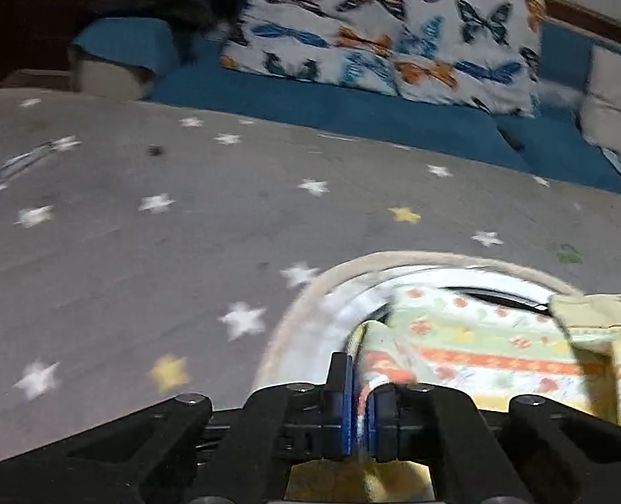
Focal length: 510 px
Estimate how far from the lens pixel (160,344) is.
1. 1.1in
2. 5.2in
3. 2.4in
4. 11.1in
4
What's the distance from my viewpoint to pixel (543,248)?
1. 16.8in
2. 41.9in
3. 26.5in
1
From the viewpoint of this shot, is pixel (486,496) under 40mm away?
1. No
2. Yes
1
